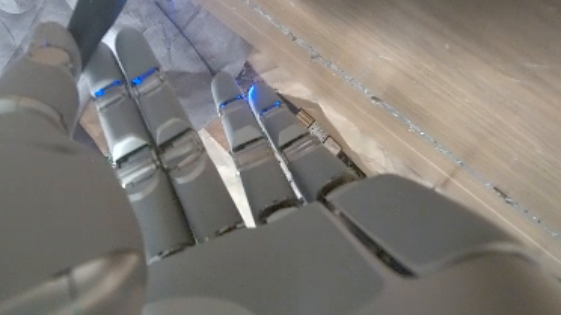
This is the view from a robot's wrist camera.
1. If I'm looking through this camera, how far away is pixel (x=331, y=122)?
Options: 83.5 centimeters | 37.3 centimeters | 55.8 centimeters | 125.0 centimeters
55.8 centimeters
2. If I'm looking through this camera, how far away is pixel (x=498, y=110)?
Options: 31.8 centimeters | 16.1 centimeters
16.1 centimeters
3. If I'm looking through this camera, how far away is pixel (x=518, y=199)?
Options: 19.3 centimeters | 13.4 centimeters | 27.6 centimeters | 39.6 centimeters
27.6 centimeters
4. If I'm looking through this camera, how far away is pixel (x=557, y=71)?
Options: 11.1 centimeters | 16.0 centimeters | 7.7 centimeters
11.1 centimeters
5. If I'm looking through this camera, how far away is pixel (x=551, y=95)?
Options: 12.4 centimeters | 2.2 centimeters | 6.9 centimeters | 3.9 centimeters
12.4 centimeters
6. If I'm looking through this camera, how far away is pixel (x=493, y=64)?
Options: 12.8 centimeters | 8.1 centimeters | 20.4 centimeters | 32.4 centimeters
12.8 centimeters
